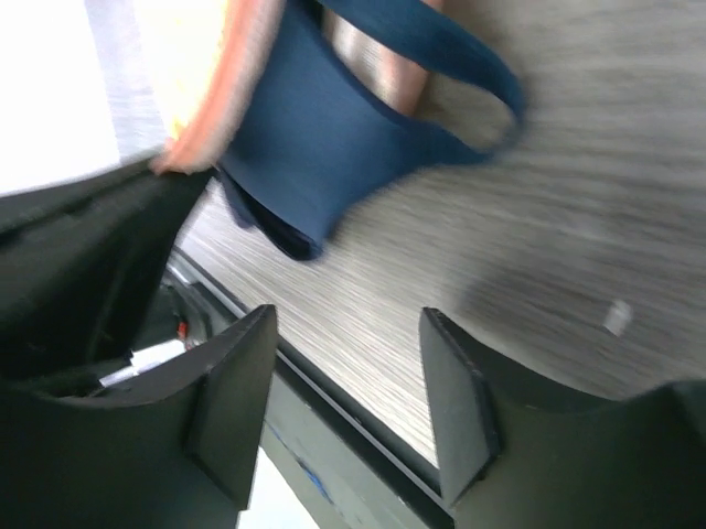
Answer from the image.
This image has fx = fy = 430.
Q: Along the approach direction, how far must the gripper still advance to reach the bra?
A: 3.6 cm.
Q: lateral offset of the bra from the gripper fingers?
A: Left 0.9 cm.
